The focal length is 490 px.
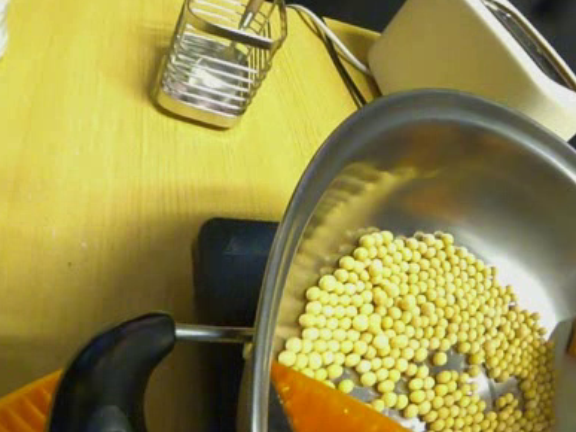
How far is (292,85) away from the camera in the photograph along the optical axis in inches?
17.81

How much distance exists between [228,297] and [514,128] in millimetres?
181

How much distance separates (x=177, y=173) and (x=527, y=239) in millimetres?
246

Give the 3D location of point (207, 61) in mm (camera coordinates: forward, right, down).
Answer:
(346, -59, -135)

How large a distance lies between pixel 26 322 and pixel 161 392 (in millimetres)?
87

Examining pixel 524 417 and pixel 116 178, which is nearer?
pixel 524 417

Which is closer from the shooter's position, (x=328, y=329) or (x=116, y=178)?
(x=328, y=329)

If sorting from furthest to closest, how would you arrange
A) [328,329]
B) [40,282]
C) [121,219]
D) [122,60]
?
1. [122,60]
2. [121,219]
3. [40,282]
4. [328,329]

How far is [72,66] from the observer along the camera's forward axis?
0.35 m

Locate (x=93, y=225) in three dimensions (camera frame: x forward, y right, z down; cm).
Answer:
(28.2, -12.2, 0.9)

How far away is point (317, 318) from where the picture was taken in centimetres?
20.3

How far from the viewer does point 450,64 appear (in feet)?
1.34

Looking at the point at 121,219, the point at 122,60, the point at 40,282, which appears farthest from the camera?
the point at 122,60

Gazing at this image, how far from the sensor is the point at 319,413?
112 mm

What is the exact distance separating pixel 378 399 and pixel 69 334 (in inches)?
6.50

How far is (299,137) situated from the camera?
41.3 cm

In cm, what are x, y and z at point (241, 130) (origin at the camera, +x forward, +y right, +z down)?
(38.8, -3.7, -8.0)

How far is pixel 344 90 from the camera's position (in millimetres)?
488

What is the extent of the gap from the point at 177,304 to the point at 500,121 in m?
0.22

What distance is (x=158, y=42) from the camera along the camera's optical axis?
0.41m

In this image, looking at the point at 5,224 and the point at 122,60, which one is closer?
the point at 5,224

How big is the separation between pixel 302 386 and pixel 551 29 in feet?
3.21

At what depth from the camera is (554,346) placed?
10.23 inches
